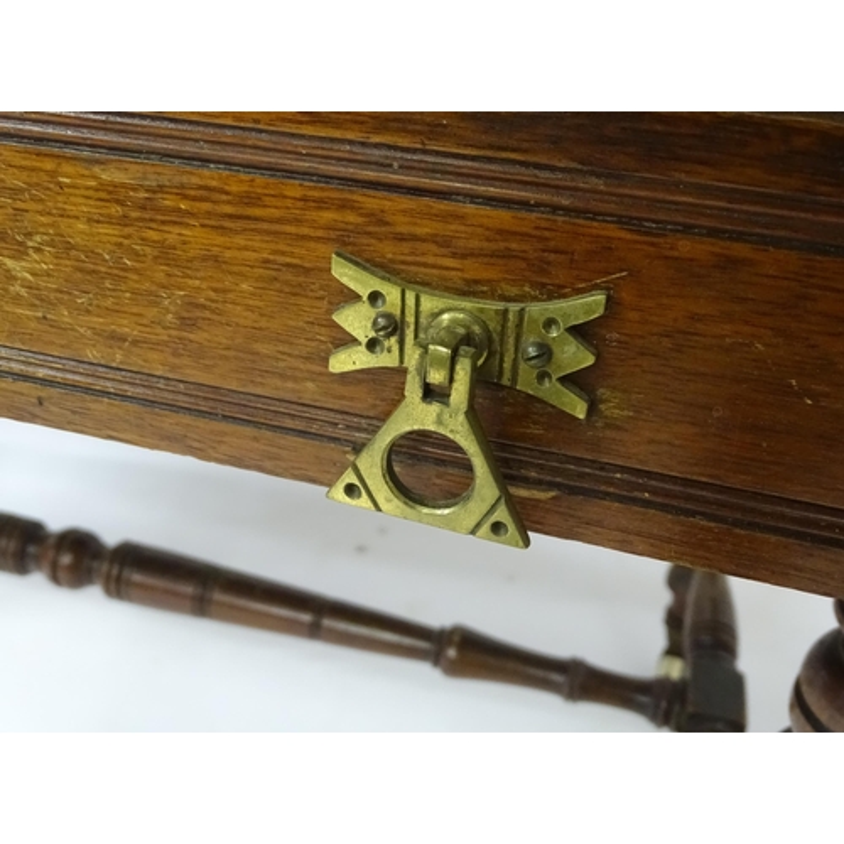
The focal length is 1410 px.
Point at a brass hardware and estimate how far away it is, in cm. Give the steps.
Pixel: (449, 385)
Edge pixels: (426, 524), (473, 301)
Size in the image = sqrt((473 - 426)^2 + (524 - 301)^2) = 228 px
Actual size ≈ 6.0 cm
Depth = focal length * actual size / size in the image = 1410 * 6.0 / 228 = 37.1 cm
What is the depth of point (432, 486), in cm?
42.0
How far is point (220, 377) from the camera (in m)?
0.41
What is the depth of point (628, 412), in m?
0.38
